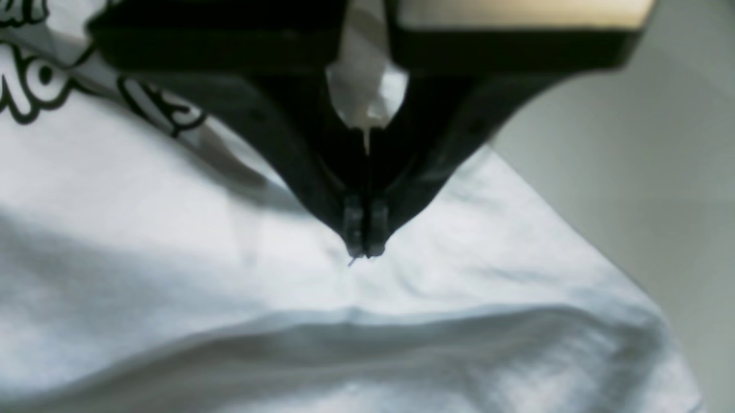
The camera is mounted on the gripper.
lens-to-spot at pixel (309,262) distance:
16.4cm.
